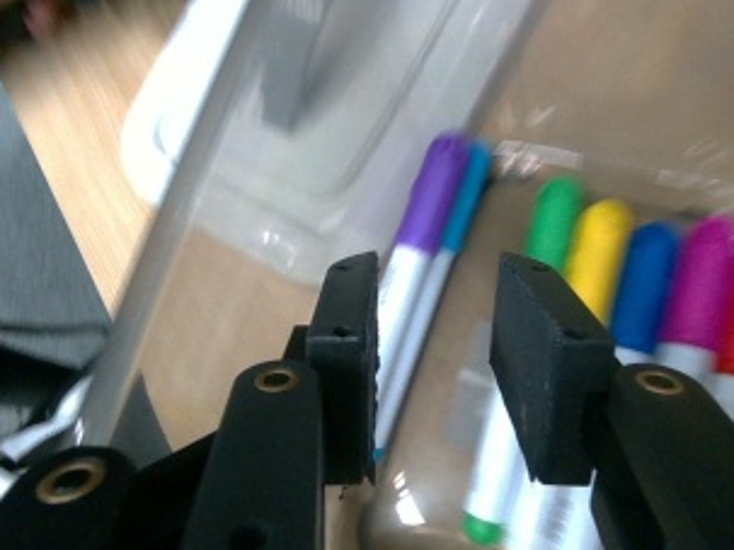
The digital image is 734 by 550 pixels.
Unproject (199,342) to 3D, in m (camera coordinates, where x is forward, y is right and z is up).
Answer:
(0.254, -0.080, -0.032)

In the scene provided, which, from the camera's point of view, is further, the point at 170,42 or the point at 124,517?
the point at 170,42

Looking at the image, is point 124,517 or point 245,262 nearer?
point 124,517

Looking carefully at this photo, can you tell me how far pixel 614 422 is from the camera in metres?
0.067

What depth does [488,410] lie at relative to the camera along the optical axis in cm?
20.4

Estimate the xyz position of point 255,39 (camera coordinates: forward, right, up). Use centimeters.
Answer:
(27.5, -5.8, 12.2)

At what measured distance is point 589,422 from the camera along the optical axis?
0.075 metres

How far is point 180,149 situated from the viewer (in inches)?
10.93

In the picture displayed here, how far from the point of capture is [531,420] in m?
0.083

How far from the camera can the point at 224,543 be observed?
4.8cm

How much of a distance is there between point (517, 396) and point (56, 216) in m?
1.326

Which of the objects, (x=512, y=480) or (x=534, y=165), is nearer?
(x=512, y=480)

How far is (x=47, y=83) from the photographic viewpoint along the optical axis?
33.1cm

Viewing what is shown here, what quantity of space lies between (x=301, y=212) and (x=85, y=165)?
14.7 cm

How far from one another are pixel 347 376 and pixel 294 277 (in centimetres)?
16.6

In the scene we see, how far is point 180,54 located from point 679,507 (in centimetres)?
30.7

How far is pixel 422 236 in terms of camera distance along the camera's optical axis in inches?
7.80
